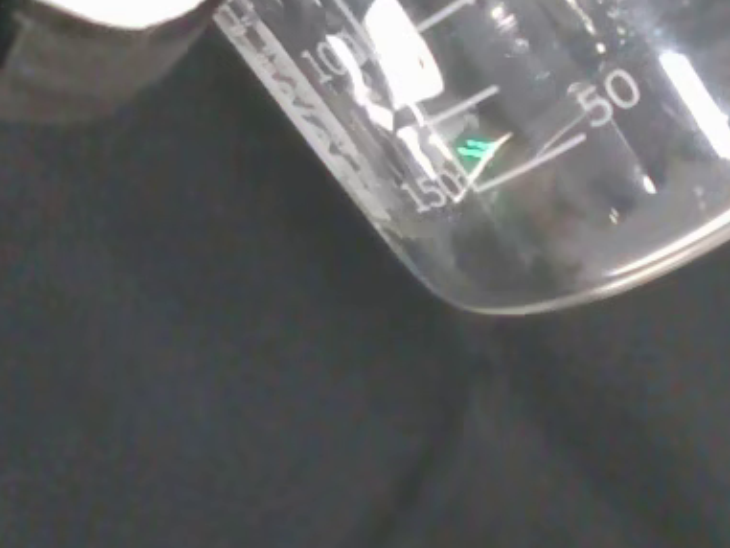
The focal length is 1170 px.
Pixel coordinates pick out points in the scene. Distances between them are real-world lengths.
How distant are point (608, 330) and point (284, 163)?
143mm

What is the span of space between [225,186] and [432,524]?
0.12 meters

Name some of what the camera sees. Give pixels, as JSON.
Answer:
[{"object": "tilted handheld beaker", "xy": [568, 73]}]

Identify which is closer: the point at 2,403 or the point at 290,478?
the point at 2,403

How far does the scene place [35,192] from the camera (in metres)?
0.26

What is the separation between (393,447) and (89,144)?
0.397ft

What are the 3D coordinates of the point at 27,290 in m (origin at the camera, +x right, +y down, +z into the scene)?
(-0.074, 0.004, 0.255)

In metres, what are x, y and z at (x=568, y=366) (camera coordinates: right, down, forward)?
(0.065, 0.030, 0.379)

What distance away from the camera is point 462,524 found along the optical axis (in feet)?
1.12

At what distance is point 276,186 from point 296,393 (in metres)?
0.05

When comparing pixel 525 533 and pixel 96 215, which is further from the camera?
pixel 525 533

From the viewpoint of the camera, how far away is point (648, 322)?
41.0 centimetres

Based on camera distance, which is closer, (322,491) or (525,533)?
(322,491)

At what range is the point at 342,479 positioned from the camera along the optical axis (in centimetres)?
31.3

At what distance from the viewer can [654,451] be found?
407mm

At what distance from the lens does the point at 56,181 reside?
261mm

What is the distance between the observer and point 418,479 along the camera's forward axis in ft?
1.09

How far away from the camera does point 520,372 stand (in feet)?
1.19
